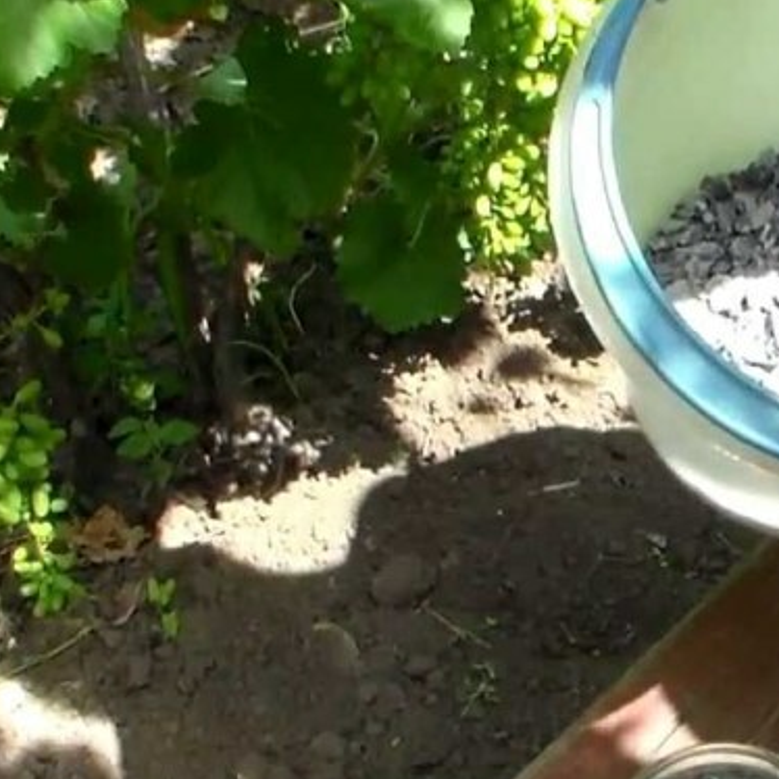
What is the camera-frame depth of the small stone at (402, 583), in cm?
233.2
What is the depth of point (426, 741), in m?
2.229
